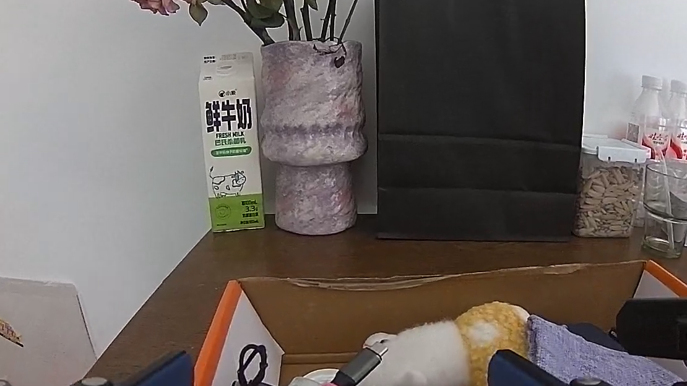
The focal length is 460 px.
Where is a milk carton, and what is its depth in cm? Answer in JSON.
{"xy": [229, 111], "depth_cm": 55.4}
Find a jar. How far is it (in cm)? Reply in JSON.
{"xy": [611, 167], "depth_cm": 51.9}
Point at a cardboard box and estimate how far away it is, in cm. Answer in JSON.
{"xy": [309, 326], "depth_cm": 32.5}
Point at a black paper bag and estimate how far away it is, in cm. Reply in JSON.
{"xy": [481, 64], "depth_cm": 49.9}
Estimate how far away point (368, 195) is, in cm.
62.9
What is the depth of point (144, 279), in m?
0.77
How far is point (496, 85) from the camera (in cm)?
50.4
